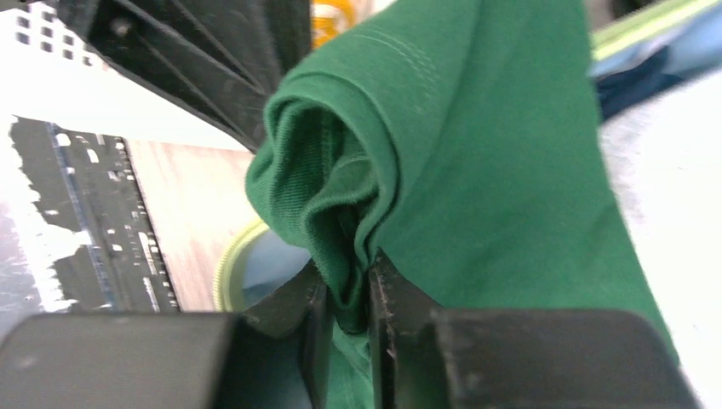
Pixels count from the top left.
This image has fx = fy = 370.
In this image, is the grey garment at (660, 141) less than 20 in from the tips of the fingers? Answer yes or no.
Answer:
yes
